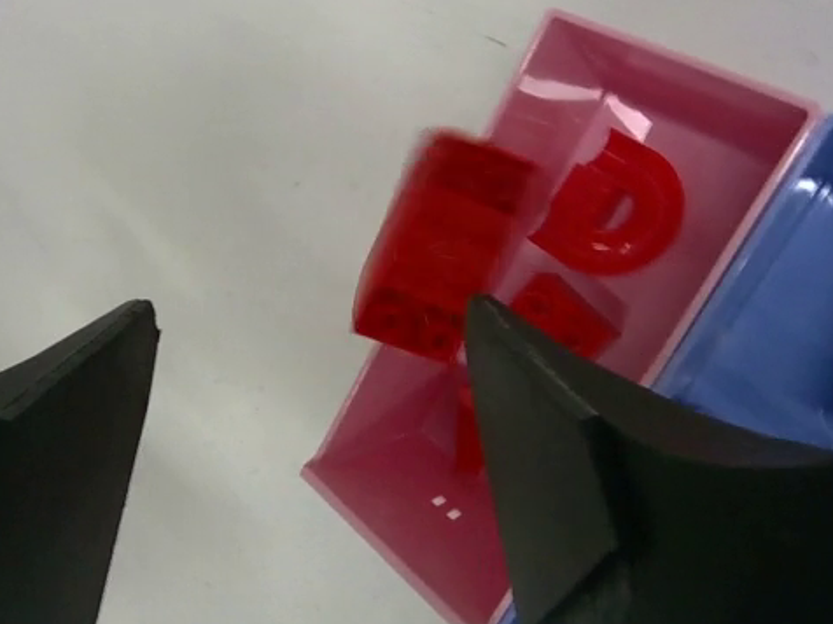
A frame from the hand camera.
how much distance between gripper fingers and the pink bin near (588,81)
~137 mm

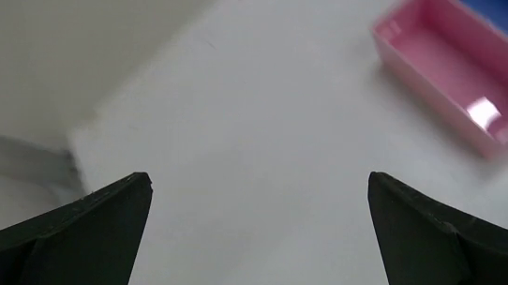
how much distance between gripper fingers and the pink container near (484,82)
~353 mm

